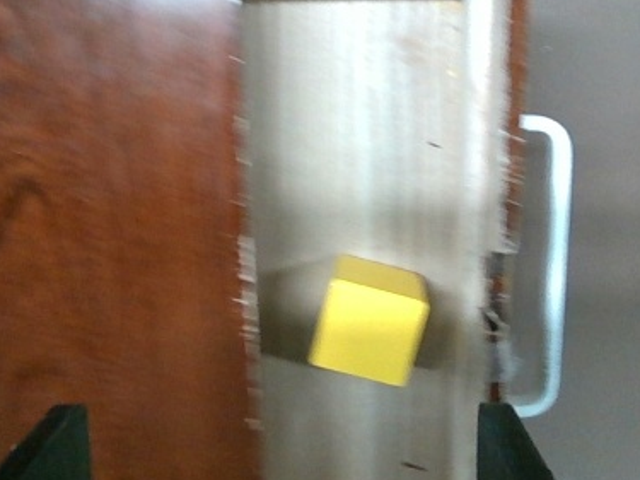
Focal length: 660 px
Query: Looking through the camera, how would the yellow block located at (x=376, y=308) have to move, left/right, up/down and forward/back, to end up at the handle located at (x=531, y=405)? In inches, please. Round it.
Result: 4 inches to the right; 2 inches down; 1 inch forward.
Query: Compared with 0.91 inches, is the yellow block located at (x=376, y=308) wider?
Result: Yes.
